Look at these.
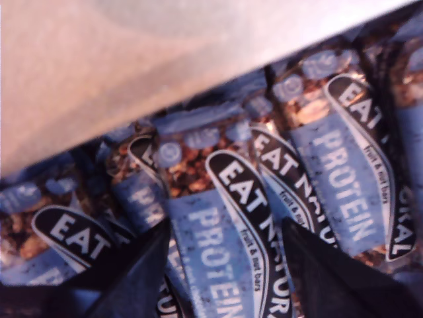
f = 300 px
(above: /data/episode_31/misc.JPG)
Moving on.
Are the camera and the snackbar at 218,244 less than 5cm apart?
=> no
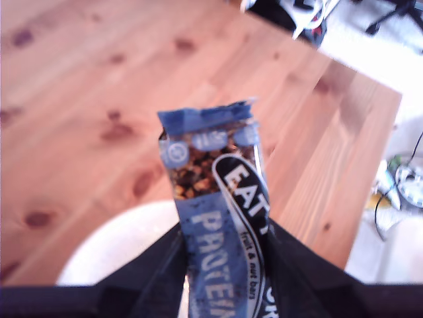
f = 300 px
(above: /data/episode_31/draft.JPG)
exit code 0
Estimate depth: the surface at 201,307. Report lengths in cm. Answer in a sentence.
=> The depth is 11.7cm.
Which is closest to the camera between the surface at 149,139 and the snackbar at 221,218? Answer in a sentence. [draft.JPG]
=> The snackbar at 221,218 is nearer the lens.
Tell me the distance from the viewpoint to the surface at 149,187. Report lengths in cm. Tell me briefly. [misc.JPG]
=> 13.2cm, roughly.
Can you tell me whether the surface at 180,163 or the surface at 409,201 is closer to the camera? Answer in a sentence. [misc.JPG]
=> The surface at 180,163 is closest.
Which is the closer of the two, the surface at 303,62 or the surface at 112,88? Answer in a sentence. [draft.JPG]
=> The surface at 112,88 is nearer the lens.
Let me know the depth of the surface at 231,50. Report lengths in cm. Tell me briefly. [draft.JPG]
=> Estimated at 49.1cm.
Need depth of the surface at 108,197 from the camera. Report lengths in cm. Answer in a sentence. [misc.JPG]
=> The surface at 108,197 sits about 13.1cm away.
